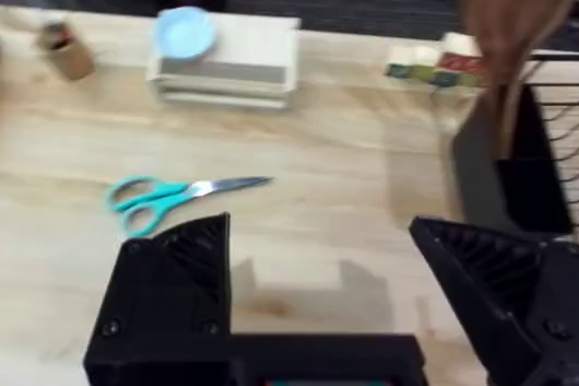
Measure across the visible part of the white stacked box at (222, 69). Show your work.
Real span ~ 11.7 cm
Opposite edges: (220, 104), (226, 14)
Apparent span = sqrt((226 - 220)**2 + (104 - 14)**2) = 90 px
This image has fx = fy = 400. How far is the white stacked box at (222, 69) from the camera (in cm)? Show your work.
Distance from the camera = focal length * real span / apparent span = 400 * 11.7 / 90 = 52.0 cm
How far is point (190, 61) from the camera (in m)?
0.510
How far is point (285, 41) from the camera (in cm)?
51.5
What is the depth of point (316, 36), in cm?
57.9
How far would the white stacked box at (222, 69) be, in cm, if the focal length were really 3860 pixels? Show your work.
Distance from the camera = focal length * real span / apparent span = 3860 * 11.7 / 90 = 501.8 cm
